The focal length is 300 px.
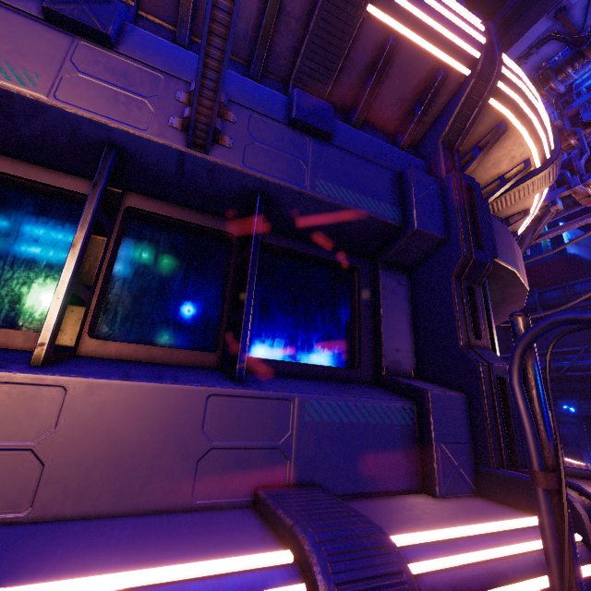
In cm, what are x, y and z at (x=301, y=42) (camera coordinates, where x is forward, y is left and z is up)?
(286, -6, 245)

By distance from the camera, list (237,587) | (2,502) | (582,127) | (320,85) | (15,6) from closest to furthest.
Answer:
1. (237,587)
2. (2,502)
3. (15,6)
4. (320,85)
5. (582,127)

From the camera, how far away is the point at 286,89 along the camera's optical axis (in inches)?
122

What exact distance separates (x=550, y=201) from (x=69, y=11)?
33.3 feet

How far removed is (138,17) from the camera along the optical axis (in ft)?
8.52

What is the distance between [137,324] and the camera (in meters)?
2.42

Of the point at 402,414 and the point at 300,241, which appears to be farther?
the point at 300,241

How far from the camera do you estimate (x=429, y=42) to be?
2.94 m

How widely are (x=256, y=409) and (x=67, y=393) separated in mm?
1038

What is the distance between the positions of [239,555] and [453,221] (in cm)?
315

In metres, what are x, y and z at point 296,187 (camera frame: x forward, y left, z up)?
(2.58, -0.01, 0.94)

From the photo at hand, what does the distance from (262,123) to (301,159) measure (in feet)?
1.50

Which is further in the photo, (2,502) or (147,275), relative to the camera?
(147,275)

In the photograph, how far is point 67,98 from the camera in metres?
1.99

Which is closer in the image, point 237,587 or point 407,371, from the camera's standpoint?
point 237,587

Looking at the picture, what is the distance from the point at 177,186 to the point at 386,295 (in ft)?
7.56

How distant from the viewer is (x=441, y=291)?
2.97 metres

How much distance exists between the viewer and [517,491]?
2.05 meters

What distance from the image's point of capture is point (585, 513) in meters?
1.73

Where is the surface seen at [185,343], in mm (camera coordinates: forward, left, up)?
(2529, 945, -407)

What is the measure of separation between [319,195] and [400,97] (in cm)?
175

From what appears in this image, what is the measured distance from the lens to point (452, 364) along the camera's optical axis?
271 cm

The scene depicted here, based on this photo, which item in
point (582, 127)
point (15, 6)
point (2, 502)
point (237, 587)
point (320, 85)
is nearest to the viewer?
point (237, 587)
